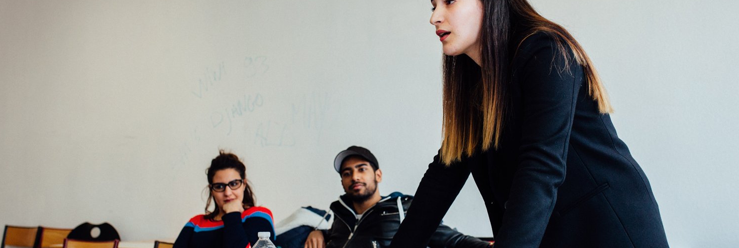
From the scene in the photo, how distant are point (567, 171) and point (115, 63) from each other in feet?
16.3

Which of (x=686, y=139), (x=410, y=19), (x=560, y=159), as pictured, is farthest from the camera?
(x=410, y=19)

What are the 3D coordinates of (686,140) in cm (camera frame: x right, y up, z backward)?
(148, -8, -336)

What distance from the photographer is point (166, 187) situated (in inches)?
199

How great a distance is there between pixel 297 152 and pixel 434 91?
98cm

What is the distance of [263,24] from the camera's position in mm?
4701

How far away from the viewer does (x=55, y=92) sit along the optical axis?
5745 mm

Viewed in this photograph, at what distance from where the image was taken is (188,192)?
4.94 m

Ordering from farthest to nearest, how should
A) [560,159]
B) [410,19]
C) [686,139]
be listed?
[410,19] → [686,139] → [560,159]

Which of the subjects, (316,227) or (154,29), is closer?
(316,227)

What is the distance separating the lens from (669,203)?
339 centimetres

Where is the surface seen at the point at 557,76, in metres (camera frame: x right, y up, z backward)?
(0.24, 0.06, -0.94)

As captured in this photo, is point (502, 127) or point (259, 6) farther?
point (259, 6)

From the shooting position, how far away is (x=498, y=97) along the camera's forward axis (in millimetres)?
1019

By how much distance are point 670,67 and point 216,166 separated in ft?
7.19

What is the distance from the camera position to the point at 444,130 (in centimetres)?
118

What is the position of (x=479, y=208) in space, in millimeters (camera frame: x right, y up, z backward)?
(585, -446, -3855)

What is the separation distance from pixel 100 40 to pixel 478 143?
16.2 feet

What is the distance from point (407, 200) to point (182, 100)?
227 centimetres

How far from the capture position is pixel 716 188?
130 inches

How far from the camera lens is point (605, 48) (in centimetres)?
357

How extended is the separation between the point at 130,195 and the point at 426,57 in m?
2.50
